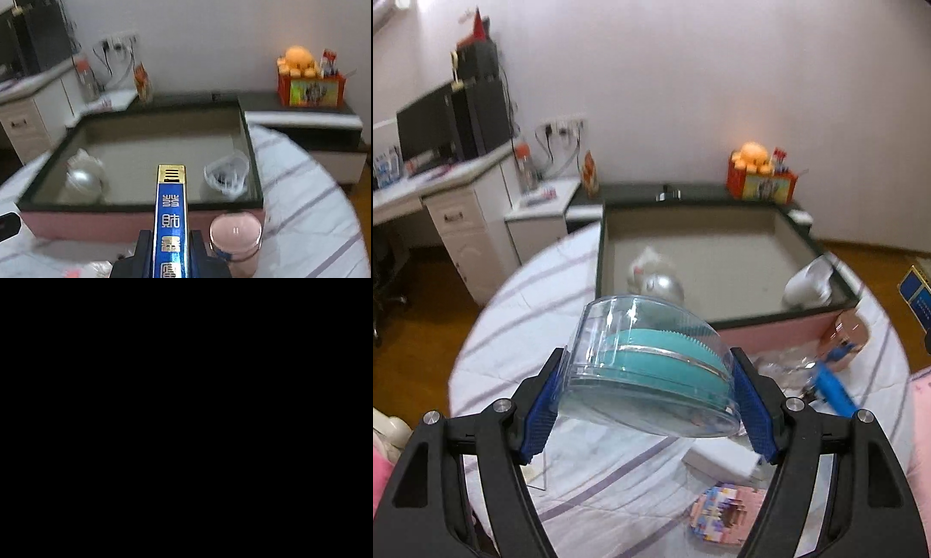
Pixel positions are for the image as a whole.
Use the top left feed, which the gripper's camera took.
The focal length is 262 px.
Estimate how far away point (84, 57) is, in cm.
139.5
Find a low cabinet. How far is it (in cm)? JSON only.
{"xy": [304, 121], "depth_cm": 101.6}
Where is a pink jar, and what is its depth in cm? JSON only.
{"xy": [236, 238], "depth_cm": 20.6}
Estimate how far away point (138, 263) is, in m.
0.089
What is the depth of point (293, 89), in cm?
108.4
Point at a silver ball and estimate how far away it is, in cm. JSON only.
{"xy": [83, 181], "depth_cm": 31.9}
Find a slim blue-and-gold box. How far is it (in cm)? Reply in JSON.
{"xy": [171, 234], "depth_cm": 10.6}
